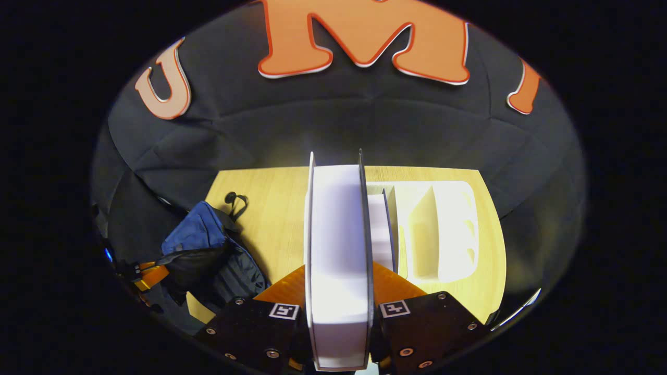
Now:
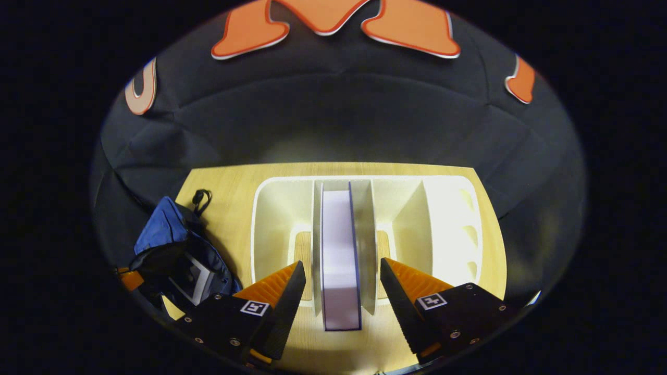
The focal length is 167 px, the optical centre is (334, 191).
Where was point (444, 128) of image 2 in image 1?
[451, 139]
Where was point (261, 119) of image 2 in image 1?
[298, 131]
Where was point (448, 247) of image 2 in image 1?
[451, 236]
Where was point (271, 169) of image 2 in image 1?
[301, 171]
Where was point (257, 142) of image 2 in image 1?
[291, 150]
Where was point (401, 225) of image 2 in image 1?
[415, 220]
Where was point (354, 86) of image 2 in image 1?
[381, 108]
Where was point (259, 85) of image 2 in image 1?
[300, 103]
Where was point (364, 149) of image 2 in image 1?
[384, 155]
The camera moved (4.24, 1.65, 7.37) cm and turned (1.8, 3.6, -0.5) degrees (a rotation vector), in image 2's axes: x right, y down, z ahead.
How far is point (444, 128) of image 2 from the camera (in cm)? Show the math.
In image 1: (451, 139)
Lens distortion: too large to triangulate
Estimated depth ≈ 27.8 cm
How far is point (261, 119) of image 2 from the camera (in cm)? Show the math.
In image 1: (298, 131)
Lens distortion: too large to triangulate
Estimated depth ≈ 28.1 cm
